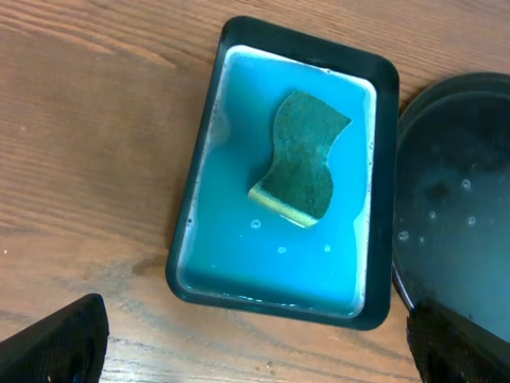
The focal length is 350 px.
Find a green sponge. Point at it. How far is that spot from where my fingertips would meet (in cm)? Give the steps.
Where the fingertips would meet: at (255, 314), depth ≈ 9.5 cm
Green sponge: at (294, 187), depth ≈ 30.6 cm
Ahead = object depth - fingertip depth = 30.6 - 9.5 = 21.1 cm
Right of the fingertips ≈ 3.3 cm
Down from the fingertips ≈ -3.8 cm
Total distance = √(ahead² + right² + down²) = √(21.1² + 3.3² + (-3.8)²) = 21.7 cm
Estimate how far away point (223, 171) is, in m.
0.325
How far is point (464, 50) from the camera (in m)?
0.445
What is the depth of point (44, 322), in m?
0.073
